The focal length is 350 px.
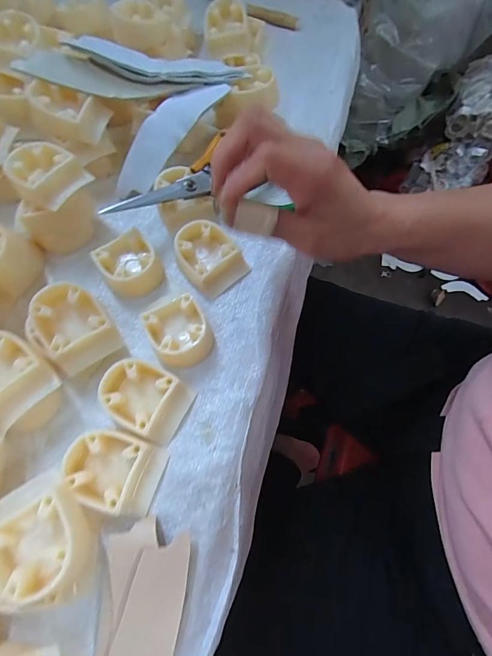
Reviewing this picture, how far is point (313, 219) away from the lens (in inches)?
8.28

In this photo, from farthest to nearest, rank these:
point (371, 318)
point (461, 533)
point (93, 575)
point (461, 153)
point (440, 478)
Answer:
point (461, 153), point (371, 318), point (440, 478), point (461, 533), point (93, 575)

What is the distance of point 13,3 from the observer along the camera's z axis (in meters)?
0.380

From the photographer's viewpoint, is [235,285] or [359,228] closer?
[359,228]

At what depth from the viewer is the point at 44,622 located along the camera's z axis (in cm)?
21.4

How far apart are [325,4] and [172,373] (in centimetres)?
50.5

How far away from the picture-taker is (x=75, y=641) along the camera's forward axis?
8.22 inches

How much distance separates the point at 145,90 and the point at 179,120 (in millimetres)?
42

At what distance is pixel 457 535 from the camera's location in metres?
0.261

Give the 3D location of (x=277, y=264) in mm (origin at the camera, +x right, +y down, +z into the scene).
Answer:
(27, -55, 304)

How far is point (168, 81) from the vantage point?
0.318 m

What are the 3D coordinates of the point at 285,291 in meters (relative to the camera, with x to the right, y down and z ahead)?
(0.035, -0.031, 0.306)

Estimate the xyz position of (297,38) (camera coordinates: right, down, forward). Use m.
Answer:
(0.063, -0.355, 0.432)

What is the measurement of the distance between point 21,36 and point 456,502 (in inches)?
22.03

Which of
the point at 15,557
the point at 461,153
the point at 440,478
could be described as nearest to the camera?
the point at 15,557

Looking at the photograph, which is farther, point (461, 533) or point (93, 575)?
point (461, 533)

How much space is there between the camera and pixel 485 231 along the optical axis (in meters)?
0.262

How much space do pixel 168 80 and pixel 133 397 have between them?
0.280 meters

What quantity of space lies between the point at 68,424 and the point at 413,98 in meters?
1.170

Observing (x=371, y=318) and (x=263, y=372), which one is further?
(x=371, y=318)

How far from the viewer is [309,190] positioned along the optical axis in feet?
0.649

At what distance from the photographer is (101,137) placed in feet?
1.040

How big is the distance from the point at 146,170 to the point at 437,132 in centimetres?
110.9
